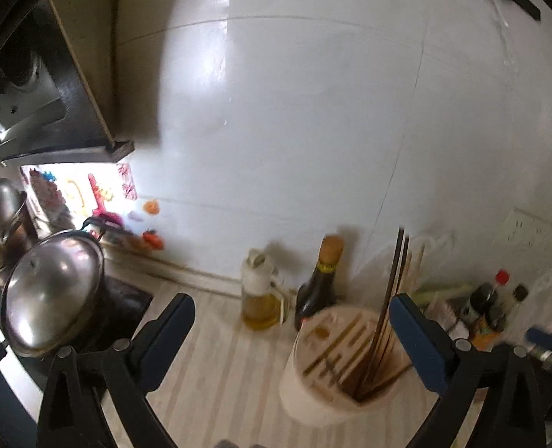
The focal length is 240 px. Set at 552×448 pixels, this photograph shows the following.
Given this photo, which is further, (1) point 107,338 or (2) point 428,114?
(1) point 107,338

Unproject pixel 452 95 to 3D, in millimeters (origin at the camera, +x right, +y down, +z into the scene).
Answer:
(222, -167, 205)

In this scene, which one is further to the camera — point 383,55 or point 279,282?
point 279,282

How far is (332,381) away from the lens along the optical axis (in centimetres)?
20.4

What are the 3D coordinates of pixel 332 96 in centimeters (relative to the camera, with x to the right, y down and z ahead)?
(6.6, -15.6, 25.2)

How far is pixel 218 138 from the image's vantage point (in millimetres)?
315

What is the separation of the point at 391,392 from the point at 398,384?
13 mm

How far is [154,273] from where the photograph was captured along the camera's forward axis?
53.5cm

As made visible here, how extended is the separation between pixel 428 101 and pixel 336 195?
189mm

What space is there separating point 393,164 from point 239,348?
1.373ft

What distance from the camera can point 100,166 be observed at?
1.269 ft

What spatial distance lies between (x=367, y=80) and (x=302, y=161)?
140 mm

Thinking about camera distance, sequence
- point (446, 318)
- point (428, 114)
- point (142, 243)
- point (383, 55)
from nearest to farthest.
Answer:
point (383, 55) < point (428, 114) < point (446, 318) < point (142, 243)

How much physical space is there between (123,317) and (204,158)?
403 millimetres

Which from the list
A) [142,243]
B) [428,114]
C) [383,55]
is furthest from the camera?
[142,243]

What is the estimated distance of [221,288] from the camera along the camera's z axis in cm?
50.9

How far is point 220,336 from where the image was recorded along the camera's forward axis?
16.95 inches

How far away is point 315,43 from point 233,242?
352 millimetres

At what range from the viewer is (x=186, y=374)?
13.98 inches

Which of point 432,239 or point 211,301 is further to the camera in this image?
point 211,301

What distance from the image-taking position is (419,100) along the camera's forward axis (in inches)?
8.86

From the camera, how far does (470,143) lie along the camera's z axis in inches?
9.18

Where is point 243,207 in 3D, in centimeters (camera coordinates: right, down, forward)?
(-5.2, -2.7, 38.0)
